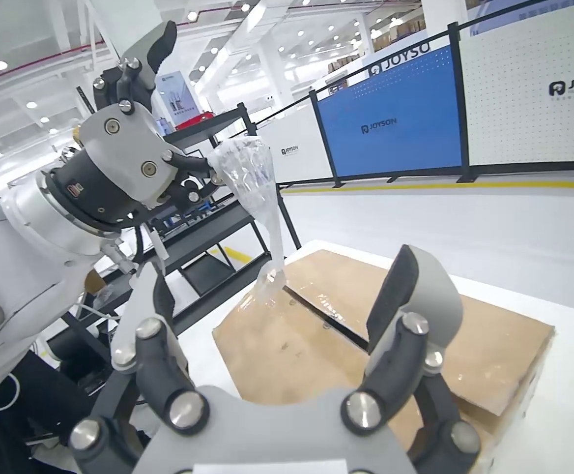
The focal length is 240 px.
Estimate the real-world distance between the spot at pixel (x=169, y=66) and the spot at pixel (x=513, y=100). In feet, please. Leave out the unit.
12.9

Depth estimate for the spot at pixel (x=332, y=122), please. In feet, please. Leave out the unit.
8.6

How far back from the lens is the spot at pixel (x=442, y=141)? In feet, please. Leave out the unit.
6.4

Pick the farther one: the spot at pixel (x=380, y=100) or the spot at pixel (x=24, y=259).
spot at pixel (x=380, y=100)

